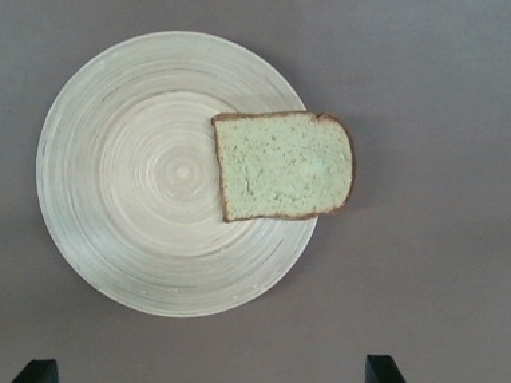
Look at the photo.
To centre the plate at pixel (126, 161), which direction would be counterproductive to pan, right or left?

right

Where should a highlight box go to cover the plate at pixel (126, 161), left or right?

left

